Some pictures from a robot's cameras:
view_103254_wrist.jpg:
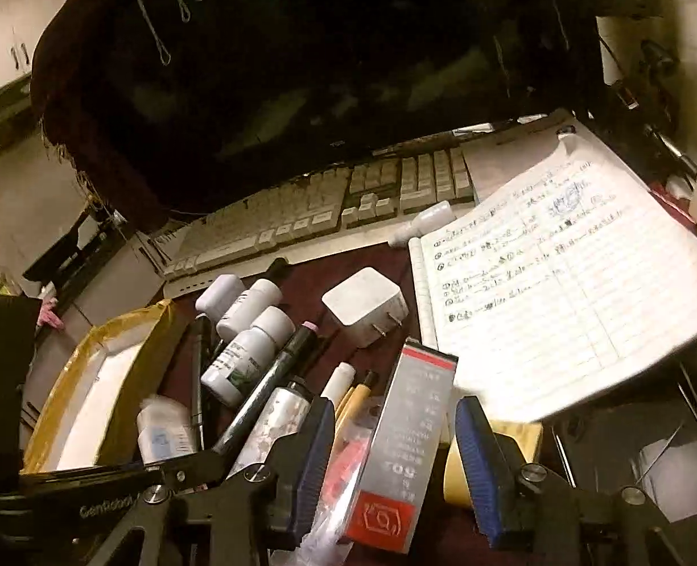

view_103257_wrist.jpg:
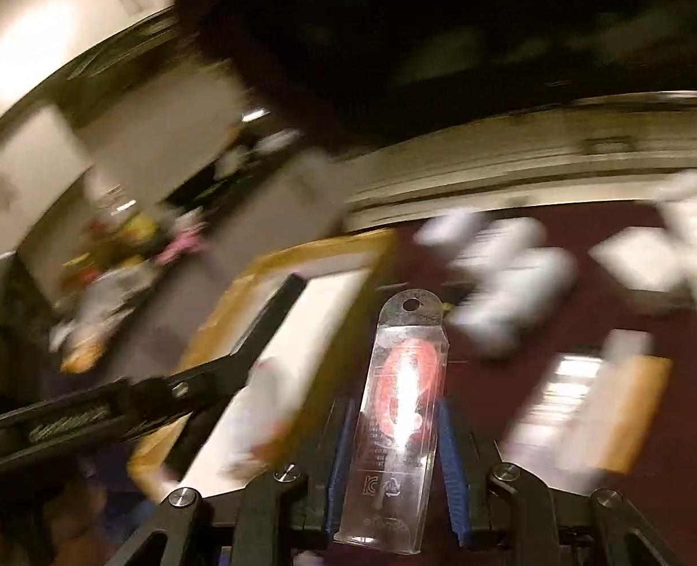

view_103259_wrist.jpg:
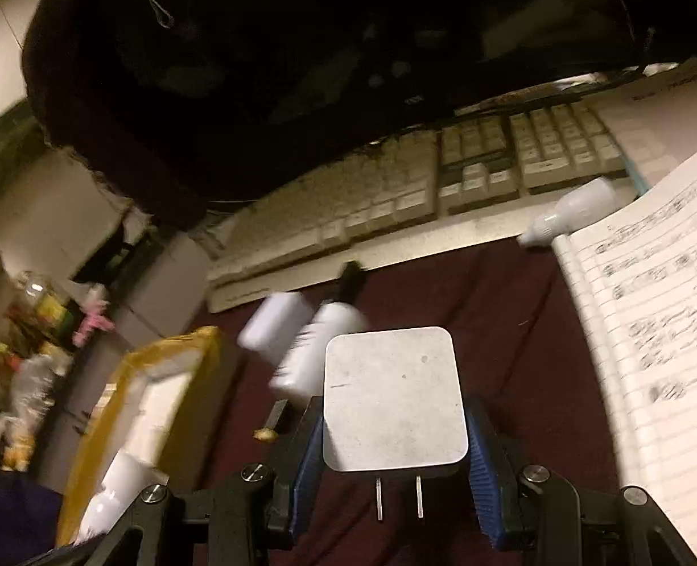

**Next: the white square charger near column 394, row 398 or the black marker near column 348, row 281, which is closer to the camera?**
the white square charger

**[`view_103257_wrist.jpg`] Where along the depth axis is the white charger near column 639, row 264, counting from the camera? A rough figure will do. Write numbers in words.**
six inches

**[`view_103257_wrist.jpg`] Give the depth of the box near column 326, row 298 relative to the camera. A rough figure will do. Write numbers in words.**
fourteen inches

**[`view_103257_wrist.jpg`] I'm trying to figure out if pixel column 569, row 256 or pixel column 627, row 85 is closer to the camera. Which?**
pixel column 569, row 256

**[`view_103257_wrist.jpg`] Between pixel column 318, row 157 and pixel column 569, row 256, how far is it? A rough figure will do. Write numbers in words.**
forty-nine inches

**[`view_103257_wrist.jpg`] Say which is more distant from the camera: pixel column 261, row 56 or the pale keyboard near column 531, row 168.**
pixel column 261, row 56

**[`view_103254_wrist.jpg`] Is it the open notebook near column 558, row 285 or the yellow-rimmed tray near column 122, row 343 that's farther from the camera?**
the yellow-rimmed tray

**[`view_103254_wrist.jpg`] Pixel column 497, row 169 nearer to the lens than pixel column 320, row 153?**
yes

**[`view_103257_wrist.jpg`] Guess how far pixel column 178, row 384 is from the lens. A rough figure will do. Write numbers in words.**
seven inches

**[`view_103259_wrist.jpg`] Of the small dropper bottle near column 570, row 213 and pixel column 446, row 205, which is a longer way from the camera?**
pixel column 446, row 205

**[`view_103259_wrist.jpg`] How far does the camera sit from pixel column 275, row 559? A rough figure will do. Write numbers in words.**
five inches

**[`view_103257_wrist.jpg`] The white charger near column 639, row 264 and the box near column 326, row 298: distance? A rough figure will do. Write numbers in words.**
eleven inches

